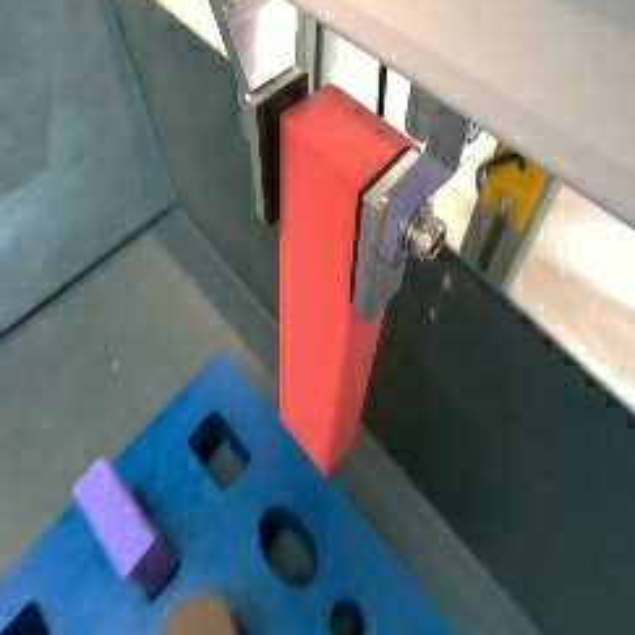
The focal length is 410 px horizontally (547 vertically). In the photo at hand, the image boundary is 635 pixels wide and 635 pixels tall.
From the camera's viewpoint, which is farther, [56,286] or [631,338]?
[56,286]

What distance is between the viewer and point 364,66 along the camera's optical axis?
34.5cm

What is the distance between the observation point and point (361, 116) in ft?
0.44

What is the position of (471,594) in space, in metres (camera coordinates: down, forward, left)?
(0.156, 0.305, -0.116)

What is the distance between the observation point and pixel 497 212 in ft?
0.92

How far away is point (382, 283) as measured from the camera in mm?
133

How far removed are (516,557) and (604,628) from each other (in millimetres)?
54

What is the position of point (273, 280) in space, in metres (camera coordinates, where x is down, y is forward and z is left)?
(-0.026, 0.384, 0.042)

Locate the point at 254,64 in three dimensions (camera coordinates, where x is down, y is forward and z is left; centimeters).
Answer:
(-5.8, 12.4, 1.9)

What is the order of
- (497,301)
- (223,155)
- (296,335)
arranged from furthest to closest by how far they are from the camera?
1. (223,155)
2. (497,301)
3. (296,335)

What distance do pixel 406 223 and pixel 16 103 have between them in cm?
43.8

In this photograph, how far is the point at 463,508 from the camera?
1.021 feet

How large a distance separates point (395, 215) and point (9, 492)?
0.36 metres

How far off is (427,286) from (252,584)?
7.30 inches

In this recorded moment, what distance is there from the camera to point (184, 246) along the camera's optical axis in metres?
0.44

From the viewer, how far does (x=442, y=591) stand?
0.999 ft

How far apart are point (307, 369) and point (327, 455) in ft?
0.16

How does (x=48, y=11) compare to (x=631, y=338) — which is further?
(x=48, y=11)

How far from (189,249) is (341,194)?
347 millimetres

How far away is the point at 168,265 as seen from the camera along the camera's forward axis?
42.7 centimetres

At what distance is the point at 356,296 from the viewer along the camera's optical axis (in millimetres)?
137

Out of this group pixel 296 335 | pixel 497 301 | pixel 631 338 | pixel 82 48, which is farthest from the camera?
pixel 82 48

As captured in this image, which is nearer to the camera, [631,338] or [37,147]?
[631,338]
